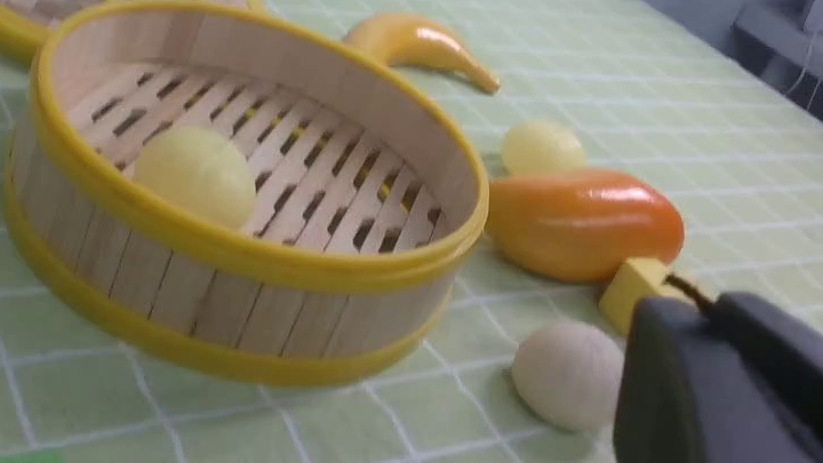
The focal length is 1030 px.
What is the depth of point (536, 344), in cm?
45.1
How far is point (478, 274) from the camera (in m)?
0.536
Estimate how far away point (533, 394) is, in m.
0.445
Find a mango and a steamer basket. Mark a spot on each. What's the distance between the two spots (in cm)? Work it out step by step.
Mango: at (577, 220), depth ≈ 52.9 cm
Steamer basket: at (293, 303), depth ≈ 39.4 cm
Gap across the image ≈ 14.6 cm
Depth gap = 52.9 - 39.4 = 13.5 cm
Total distance = √(gap across the image² + depth gap²) = √(14.6² + 13.5²) = 19.9 cm
